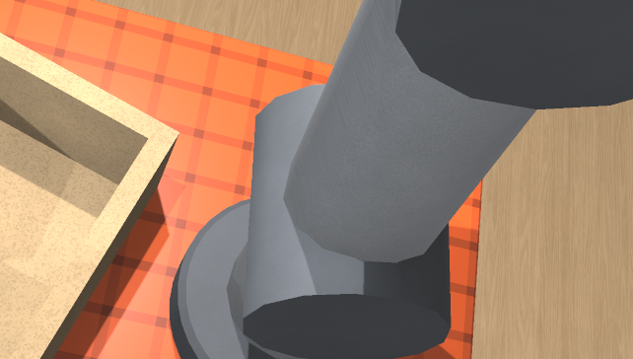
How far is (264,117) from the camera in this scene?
1.925ft

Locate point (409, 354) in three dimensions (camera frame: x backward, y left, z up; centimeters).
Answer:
(-59.3, -4.7, -8.9)

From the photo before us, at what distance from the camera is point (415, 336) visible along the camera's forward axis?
568 millimetres

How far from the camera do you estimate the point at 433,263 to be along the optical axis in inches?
21.44

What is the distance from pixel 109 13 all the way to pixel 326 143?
0.332 m

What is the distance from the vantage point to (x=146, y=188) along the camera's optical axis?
2.118 ft

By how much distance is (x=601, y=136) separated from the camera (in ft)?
5.675

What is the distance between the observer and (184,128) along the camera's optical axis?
74.4cm

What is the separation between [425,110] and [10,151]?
0.366m

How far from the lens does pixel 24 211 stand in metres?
0.687

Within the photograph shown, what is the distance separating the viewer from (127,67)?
0.750 meters

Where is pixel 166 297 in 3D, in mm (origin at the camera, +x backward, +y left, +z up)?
(-693, 89, -70)

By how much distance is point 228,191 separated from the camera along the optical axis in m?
0.734

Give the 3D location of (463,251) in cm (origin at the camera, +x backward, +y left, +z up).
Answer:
(-76.4, -9.7, -4.8)
